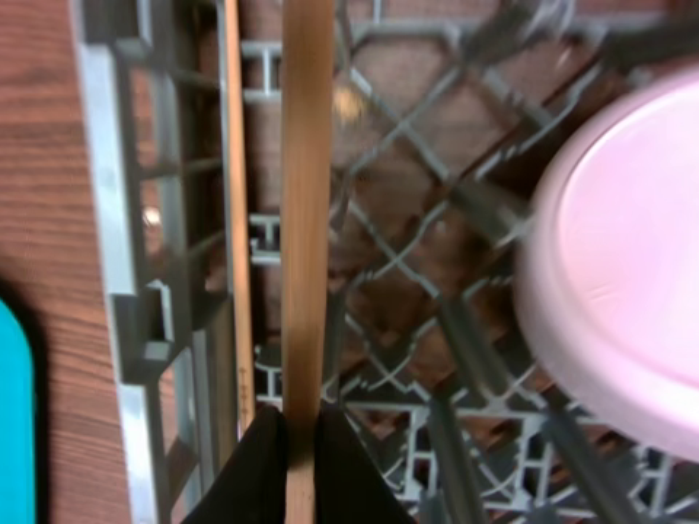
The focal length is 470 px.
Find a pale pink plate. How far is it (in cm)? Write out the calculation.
Pixel: (644, 261)
Endpoints: (642, 90), (642, 441)
Size in pixels = 441 - 90 = 351 px
True size: about 10.1 cm
Depth = focal length * true size / size in pixels = 470 * 10.1 / 351 = 13.5 cm
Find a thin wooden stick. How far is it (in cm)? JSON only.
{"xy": [305, 318], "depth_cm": 8.7}
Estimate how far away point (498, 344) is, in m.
0.221
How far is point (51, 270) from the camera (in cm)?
25.4
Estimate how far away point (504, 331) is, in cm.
22.1
